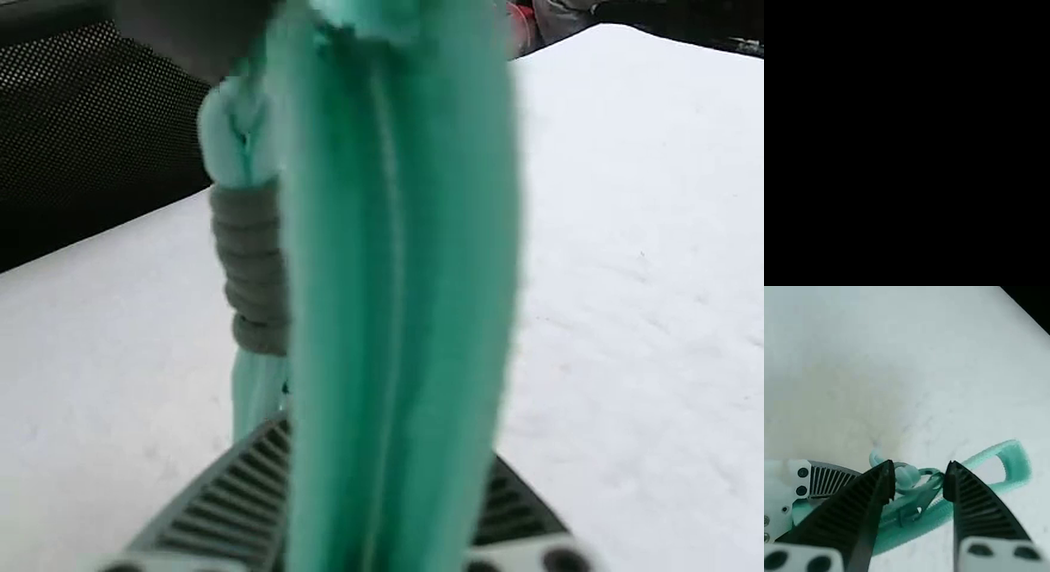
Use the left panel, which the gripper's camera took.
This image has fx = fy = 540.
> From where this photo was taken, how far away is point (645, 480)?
Approximately 9.0 in.
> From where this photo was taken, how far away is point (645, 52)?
Approximately 18.9 in.
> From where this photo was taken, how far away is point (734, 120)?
Approximately 15.2 in.
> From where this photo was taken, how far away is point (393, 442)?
Approximately 3.2 in.
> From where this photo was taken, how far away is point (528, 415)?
Approximately 10.3 in.
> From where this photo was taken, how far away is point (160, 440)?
Approximately 11.4 in.
